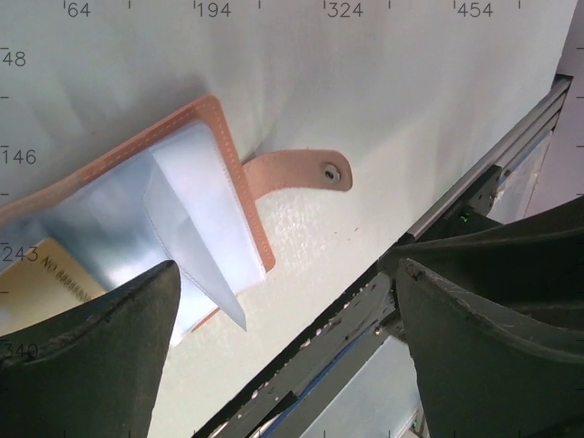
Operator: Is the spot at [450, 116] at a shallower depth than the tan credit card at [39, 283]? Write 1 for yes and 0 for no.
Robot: 0
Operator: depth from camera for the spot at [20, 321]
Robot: about 121 millimetres
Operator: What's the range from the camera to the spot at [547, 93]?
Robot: about 510 millimetres
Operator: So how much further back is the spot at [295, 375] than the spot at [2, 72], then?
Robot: about 203 millimetres
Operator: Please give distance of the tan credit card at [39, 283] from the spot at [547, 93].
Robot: about 597 millimetres
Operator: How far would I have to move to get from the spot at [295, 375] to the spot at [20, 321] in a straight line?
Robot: about 228 millimetres
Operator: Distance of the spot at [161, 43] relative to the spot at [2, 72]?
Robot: about 48 millimetres
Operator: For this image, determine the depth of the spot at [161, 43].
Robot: about 134 millimetres
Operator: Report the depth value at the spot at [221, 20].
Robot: about 146 millimetres
